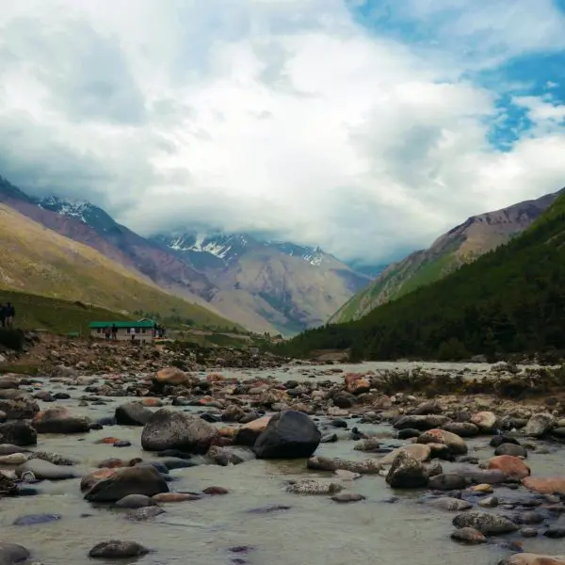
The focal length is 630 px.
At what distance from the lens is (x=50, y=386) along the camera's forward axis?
42.9m

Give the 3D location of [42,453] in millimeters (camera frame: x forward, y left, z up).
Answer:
(17297, 6606, -4711)

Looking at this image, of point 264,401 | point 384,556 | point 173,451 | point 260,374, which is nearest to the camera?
point 384,556

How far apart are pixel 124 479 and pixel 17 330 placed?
5149 cm

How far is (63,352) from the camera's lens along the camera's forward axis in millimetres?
65625

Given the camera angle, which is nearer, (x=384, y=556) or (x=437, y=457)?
(x=384, y=556)

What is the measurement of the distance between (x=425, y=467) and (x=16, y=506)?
935 cm

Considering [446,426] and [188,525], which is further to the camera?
[446,426]

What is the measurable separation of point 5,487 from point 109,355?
63.1 m

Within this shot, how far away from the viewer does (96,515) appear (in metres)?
11.9

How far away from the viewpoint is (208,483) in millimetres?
15305

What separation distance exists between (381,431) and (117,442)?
10.3 m

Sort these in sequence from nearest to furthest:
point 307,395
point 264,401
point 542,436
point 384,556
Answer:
point 384,556, point 542,436, point 264,401, point 307,395

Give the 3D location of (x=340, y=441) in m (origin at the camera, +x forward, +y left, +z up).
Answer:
(22.64, -2.09, -5.72)

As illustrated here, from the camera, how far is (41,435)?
22266 mm

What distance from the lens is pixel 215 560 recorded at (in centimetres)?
957

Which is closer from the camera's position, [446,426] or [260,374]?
[446,426]

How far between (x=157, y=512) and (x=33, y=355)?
52.2m

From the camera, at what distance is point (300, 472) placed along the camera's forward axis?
55.5ft

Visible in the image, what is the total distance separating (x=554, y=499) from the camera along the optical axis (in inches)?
528

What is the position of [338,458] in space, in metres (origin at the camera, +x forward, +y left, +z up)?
(18.64, -1.66, -5.22)

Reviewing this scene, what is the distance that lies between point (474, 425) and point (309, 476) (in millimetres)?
9926

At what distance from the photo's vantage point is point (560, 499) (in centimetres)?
1341
